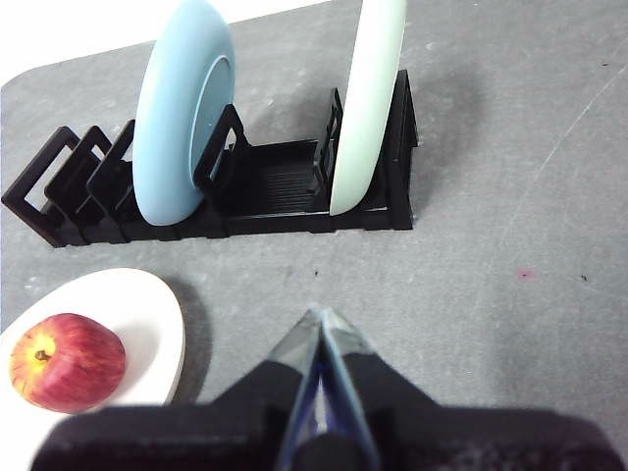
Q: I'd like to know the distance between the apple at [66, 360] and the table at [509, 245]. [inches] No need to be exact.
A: Looks like 13 in.
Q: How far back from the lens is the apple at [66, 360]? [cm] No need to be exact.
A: I'd say 31 cm.
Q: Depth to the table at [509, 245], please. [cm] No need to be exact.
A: It's 34 cm away.
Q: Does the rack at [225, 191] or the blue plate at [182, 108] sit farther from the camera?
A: I'd go with the rack.
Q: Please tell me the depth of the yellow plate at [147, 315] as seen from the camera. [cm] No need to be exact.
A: 39 cm from the camera.
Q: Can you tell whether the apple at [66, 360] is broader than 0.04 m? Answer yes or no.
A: Yes
